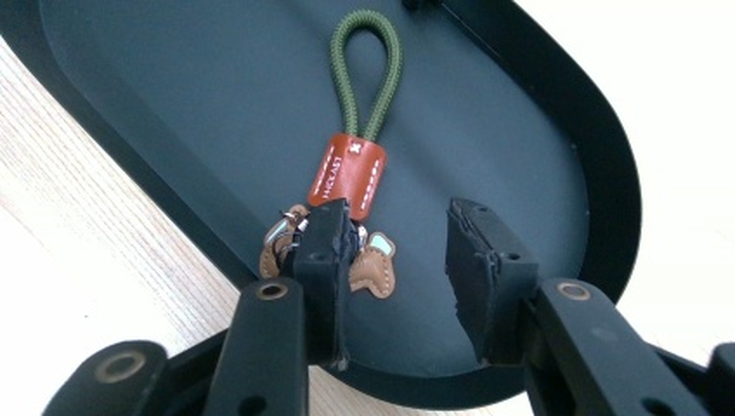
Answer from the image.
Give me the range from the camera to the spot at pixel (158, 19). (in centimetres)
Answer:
17.4
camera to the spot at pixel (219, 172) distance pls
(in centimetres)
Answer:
16.6
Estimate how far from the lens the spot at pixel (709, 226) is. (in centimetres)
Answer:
17.3
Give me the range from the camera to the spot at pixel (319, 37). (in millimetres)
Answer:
176
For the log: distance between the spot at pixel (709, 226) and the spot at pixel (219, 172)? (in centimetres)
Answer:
22.6
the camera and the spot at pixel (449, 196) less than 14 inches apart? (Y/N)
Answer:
Y.
